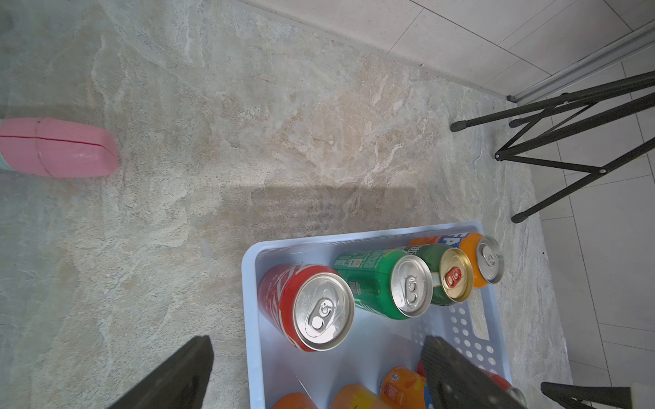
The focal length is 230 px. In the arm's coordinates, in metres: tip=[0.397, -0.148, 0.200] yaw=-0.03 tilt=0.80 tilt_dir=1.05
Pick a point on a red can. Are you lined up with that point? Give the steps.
Red can: at (305, 300)
Going straight down, the gripper lands at: (246, 296)
Offset right in the picture ≈ 0.025 m
Offset up in the picture ≈ 0.007 m
Picture right, in the arm's axes = (cos(yaw), sin(yaw)) = (cos(-0.03), sin(-0.03)) = (1.000, -0.030)
Picture up, in the arm's axes = (-sin(yaw), cos(yaw)) = (0.030, 1.000)
Move = offset right * picture right + offset up * picture up = 0.025 * (1.000, -0.030) + 0.007 * (0.030, 1.000) = (0.025, 0.006) m
Goal = tip + move = (0.397, -0.148) + (0.025, 0.006) = (0.422, -0.142) m
Distance to move = sqrt(0.025^2 + 0.006^2) = 0.026 m
Lined up (within 0.02 m)? 0.026 >= 0.02, so no
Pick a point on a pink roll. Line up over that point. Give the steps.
Pink roll: at (48, 147)
Going straight down, the gripper lands at: (246, 296)
Offset right in the picture ≈ -0.160 m
Offset up in the picture ≈ 0.113 m
Picture right, in the arm's axes = (cos(yaw), sin(yaw)) = (cos(-0.03), sin(-0.03)) = (1.000, -0.030)
Picture up, in the arm's axes = (-sin(yaw), cos(yaw)) = (0.030, 1.000)
Move = offset right * picture right + offset up * picture up = -0.160 * (1.000, -0.030) + 0.113 * (0.030, 1.000) = (-0.157, 0.118) m
Goal = tip + move = (0.397, -0.148) + (-0.157, 0.118) = (0.240, -0.030) m
Distance to move = sqrt((-0.157)^2 + 0.118^2) = 0.196 m
Lined up already (within 0.02 m)? 0.196 >= 0.02, so no
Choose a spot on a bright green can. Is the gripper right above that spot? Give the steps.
Bright green can: at (387, 277)
Going straight down, the gripper lands at: (246, 296)
Offset right in the picture ≈ 0.105 m
Offset up in the picture ≈ 0.020 m
Picture right, in the arm's axes = (cos(yaw), sin(yaw)) = (cos(-0.03), sin(-0.03)) = (1.000, -0.030)
Picture up, in the arm's axes = (-sin(yaw), cos(yaw)) = (0.030, 1.000)
Move = offset right * picture right + offset up * picture up = 0.105 * (1.000, -0.030) + 0.020 * (0.030, 1.000) = (0.106, 0.017) m
Goal = tip + move = (0.397, -0.148) + (0.106, 0.017) = (0.503, -0.131) m
Distance to move = sqrt(0.106^2 + 0.017^2) = 0.107 m
Lined up (within 0.02 m)? 0.107 >= 0.02, so no
